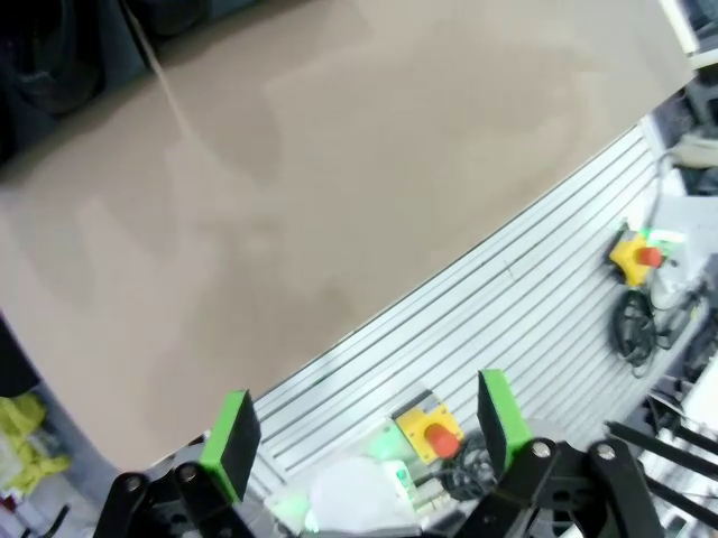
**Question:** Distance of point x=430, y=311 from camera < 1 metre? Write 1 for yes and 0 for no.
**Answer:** 1

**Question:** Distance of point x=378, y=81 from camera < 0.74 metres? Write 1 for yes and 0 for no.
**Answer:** 1

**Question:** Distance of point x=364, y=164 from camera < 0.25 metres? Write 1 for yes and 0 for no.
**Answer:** 0

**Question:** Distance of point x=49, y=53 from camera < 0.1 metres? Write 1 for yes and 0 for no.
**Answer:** 0

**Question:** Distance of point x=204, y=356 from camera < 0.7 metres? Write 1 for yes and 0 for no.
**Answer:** 1

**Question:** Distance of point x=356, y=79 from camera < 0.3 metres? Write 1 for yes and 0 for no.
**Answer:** 0

